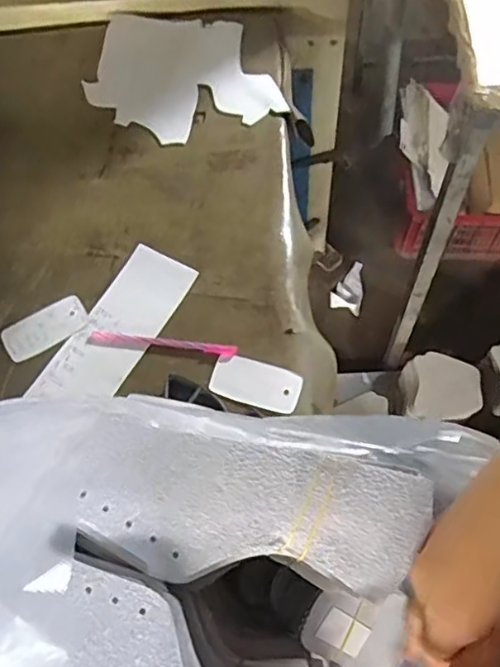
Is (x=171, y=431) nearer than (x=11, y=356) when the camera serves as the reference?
Yes

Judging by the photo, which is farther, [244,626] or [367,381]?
[367,381]

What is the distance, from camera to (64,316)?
735mm

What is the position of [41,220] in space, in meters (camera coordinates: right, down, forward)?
(-0.275, -0.148, 0.790)

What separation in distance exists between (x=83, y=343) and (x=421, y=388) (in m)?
0.800

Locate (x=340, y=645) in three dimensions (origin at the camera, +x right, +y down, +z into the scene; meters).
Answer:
(0.073, 0.252, 0.450)

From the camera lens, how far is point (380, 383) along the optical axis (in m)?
1.397

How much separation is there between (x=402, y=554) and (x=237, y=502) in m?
0.099

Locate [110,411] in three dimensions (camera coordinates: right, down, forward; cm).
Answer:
(-8.1, 4.5, 33.7)

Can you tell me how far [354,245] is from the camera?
1.696 metres

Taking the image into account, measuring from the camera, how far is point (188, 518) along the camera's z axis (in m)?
0.319

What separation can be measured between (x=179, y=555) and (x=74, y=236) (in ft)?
1.845

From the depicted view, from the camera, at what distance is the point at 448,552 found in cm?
29.2

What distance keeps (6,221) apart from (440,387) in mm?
903

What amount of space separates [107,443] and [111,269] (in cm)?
46.1

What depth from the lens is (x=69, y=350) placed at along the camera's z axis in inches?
28.11

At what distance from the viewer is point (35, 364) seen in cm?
71.2

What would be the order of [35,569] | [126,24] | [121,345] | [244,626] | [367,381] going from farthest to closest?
[367,381] → [126,24] → [121,345] → [244,626] → [35,569]

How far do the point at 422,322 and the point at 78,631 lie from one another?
1528 millimetres

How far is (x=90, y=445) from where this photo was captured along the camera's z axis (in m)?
0.336

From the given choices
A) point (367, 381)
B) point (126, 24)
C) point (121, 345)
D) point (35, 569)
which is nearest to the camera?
point (35, 569)

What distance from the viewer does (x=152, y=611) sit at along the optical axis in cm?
29.5

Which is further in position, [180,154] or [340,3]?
[340,3]
